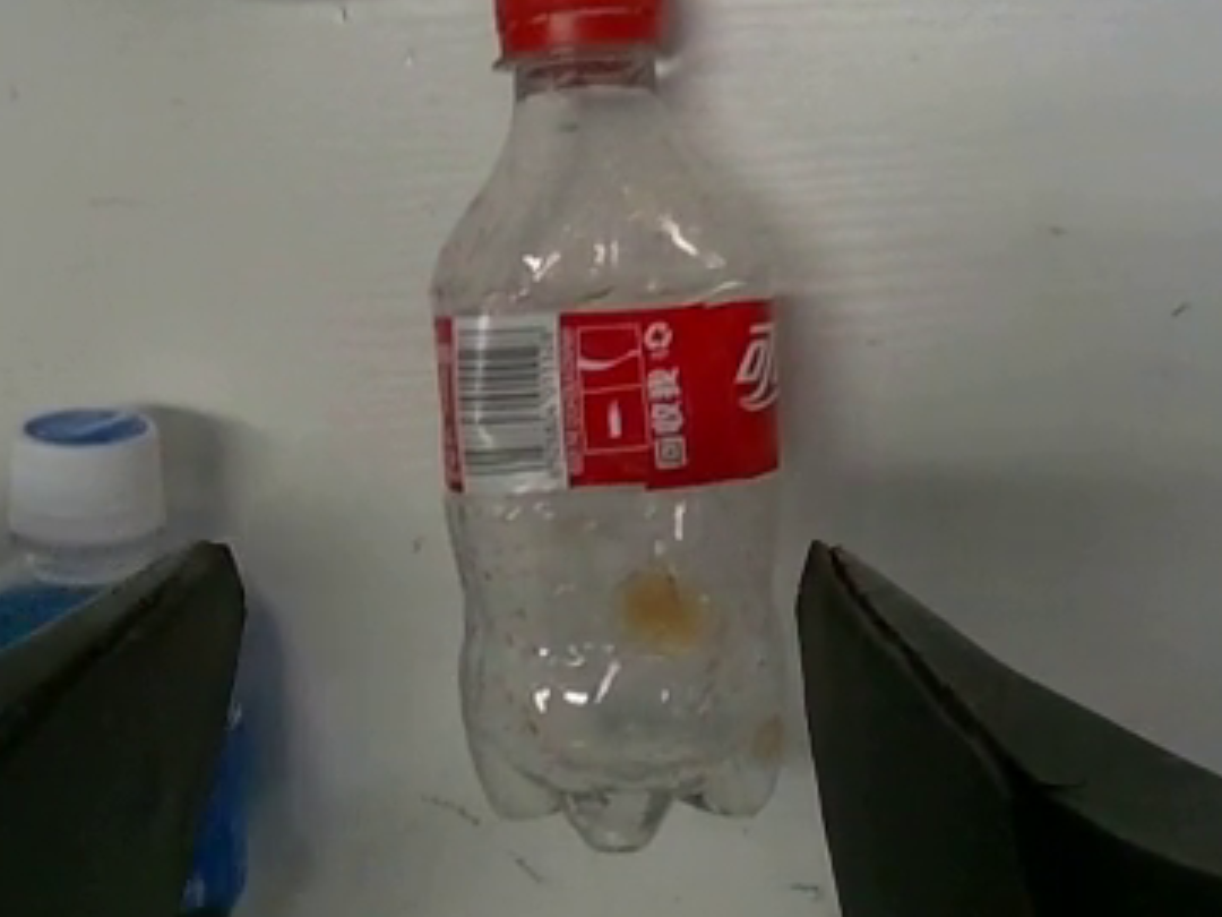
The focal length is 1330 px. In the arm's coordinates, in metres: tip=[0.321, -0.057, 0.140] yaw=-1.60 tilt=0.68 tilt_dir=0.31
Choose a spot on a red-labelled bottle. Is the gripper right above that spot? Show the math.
Red-labelled bottle: pixel (599, 293)
Going straight down, the gripper lands at: (665, 405)
Error right in the image ≈ -0.013 m
Error up in the image ≈ 0.018 m
Image right, in the arm's axes = (cos(yaw), sin(yaw)) = (cos(-1.60), sin(-1.60)) = (-0.029, -1.000)
Image up, in the arm's axes = (-sin(yaw), cos(yaw)) = (1.000, -0.029)
Move = error right * image right + error up * image up = -0.013 * (-0.029, -1.000) + 0.018 * (1.000, -0.029) = (0.018, 0.012) m
New position = tip + move = (0.321, -0.057) + (0.018, 0.012) = (0.339, -0.045) m
Length of the move = sqrt(0.018^2 + 0.012^2) = 0.022 m
Lined up (within 0.02 m)? 0.022 >= 0.02, so no
